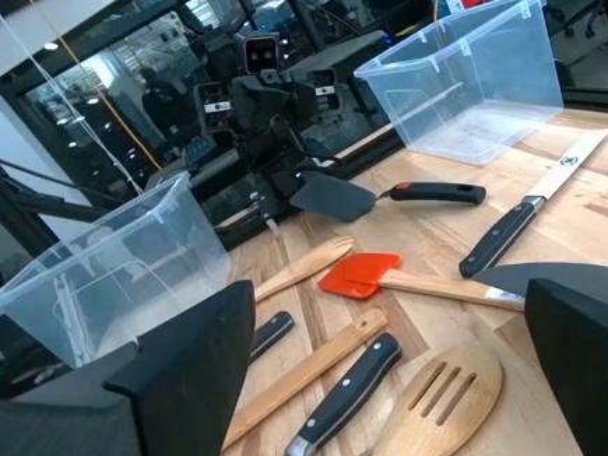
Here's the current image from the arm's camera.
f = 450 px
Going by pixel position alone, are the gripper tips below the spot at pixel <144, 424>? no
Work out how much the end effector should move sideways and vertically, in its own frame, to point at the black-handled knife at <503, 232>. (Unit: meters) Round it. right: 0.12 m, down: 0.09 m
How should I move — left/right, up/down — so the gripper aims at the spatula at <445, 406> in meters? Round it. right: 0.04 m, down: 0.15 m
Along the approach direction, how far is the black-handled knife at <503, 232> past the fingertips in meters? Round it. 0.27 m
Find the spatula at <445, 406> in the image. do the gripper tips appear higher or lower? higher
